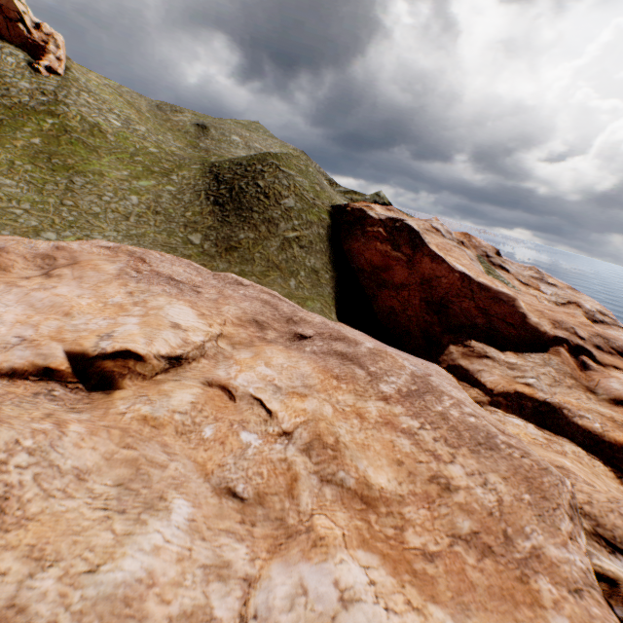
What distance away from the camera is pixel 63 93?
3959 centimetres

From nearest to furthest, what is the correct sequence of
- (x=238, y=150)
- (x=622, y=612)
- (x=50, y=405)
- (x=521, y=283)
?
1. (x=622, y=612)
2. (x=50, y=405)
3. (x=521, y=283)
4. (x=238, y=150)

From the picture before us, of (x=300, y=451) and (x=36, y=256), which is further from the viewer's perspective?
(x=36, y=256)

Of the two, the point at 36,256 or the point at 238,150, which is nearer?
the point at 36,256

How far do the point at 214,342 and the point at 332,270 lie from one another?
17.2 m

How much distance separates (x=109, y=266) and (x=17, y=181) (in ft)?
45.9

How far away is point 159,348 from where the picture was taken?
15.1 m

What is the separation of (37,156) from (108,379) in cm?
2863

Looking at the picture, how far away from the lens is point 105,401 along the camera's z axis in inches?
492

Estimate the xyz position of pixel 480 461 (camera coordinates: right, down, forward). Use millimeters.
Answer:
(6934, 6175, 12789)

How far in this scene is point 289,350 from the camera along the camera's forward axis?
1830cm

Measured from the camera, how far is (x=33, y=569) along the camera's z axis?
23.8 ft

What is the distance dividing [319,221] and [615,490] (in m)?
30.3

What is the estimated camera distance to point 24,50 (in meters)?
42.9

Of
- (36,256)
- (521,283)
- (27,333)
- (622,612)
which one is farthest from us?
(521,283)

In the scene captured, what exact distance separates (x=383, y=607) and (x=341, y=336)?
12830 mm

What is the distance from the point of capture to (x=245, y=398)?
14.7 meters

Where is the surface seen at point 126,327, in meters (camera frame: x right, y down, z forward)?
(-9.21, 0.80, 15.48)

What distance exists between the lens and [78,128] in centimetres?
3572

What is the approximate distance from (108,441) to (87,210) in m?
23.2

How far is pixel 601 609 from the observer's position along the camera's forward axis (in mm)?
8992

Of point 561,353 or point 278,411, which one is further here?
point 561,353

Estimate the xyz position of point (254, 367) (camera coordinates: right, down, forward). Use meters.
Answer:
(-3.04, 2.99, 16.62)
